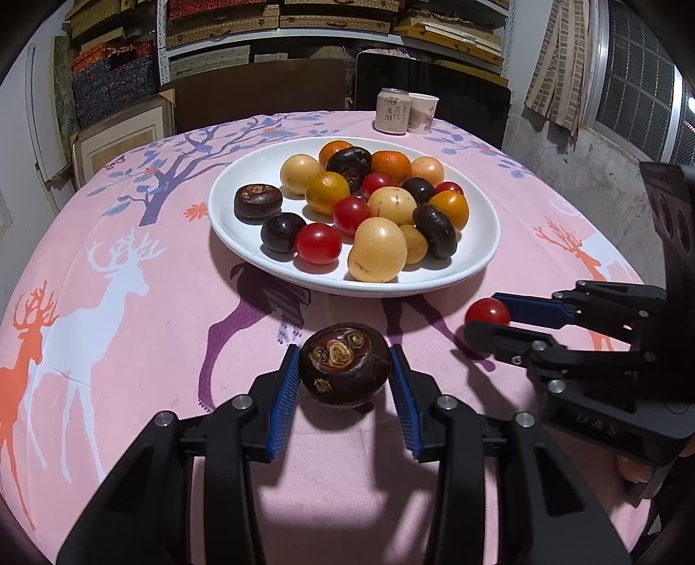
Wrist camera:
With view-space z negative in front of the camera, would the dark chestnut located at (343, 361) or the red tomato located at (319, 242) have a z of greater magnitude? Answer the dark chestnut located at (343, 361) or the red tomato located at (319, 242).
the red tomato

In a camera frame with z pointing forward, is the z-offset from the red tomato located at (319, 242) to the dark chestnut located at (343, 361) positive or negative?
negative

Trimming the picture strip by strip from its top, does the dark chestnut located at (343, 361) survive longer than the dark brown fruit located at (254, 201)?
yes

